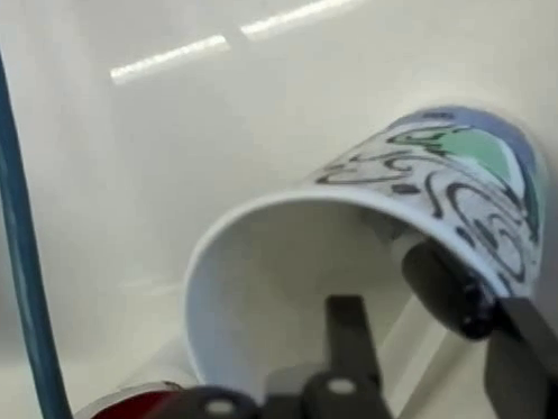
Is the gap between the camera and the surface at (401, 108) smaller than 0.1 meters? no
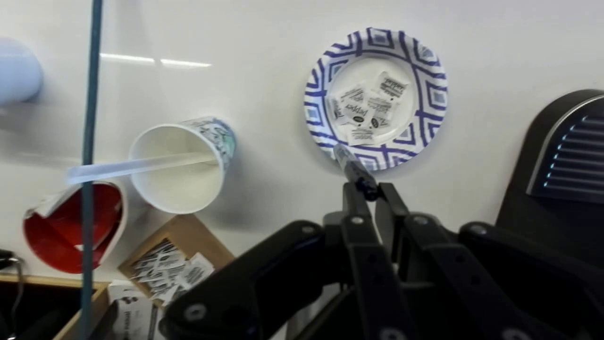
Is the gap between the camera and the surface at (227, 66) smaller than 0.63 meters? yes
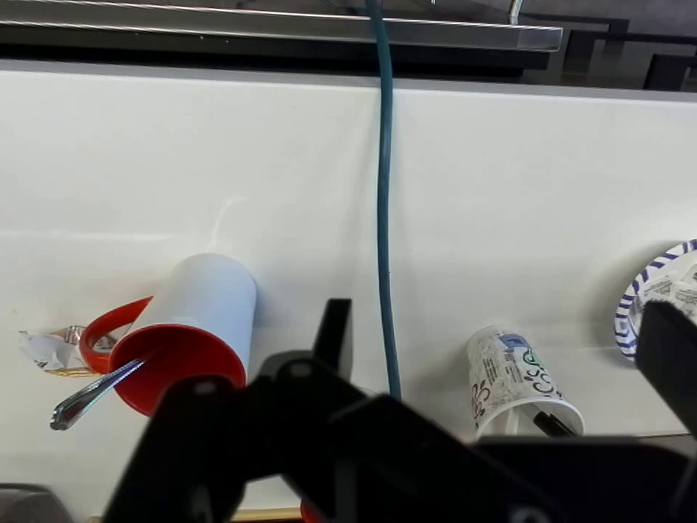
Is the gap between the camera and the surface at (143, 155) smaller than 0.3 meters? no
